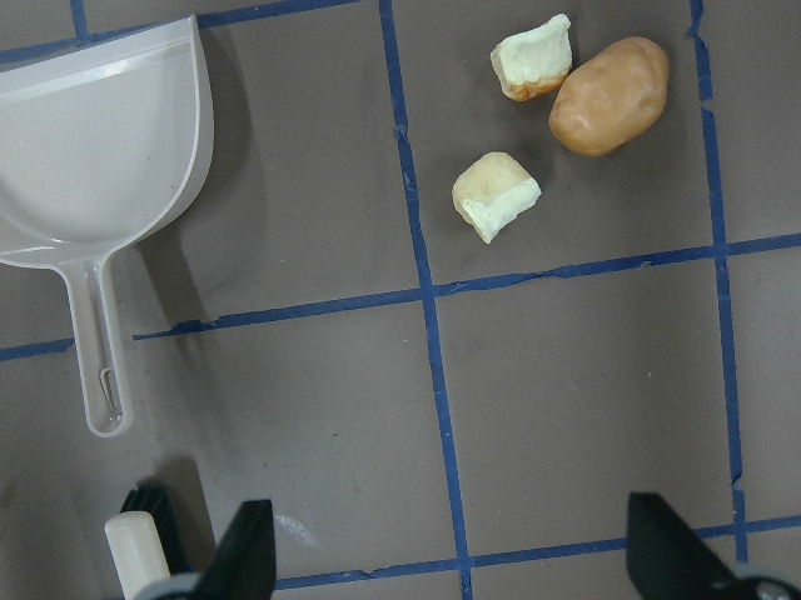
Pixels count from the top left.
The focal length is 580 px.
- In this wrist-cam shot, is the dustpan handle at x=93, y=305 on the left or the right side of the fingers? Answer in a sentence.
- With respect to the fingers, the dustpan handle at x=93, y=305 is located on the left.
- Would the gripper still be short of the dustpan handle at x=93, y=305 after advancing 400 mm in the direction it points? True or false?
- false
